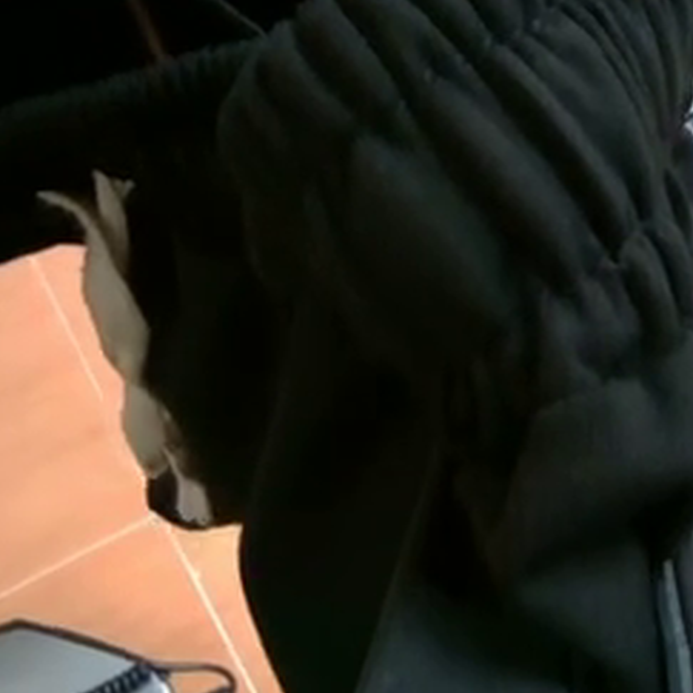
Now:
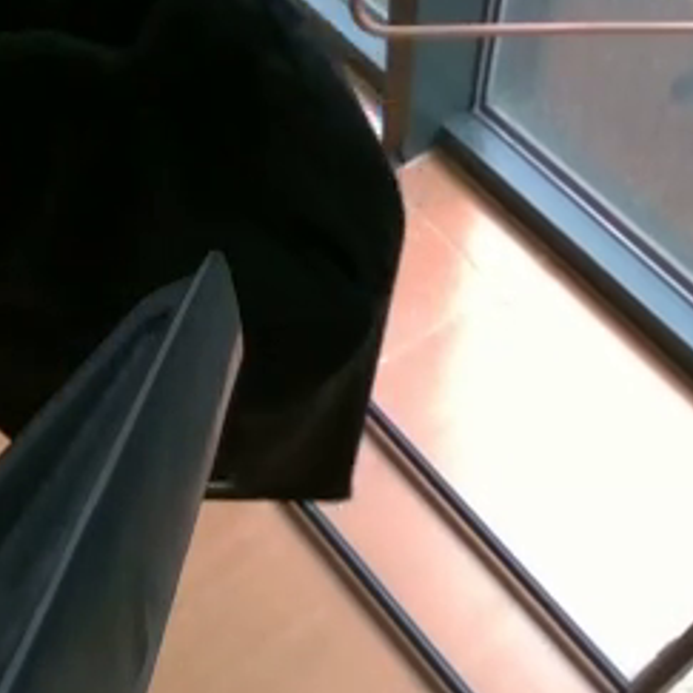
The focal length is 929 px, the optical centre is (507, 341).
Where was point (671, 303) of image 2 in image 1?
out of view
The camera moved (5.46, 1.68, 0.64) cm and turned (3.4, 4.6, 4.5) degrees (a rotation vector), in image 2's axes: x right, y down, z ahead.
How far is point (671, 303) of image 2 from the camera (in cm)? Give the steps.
Match in image 1: out of view, so can't triangulate
Estimated depth ≈ 146.3 cm
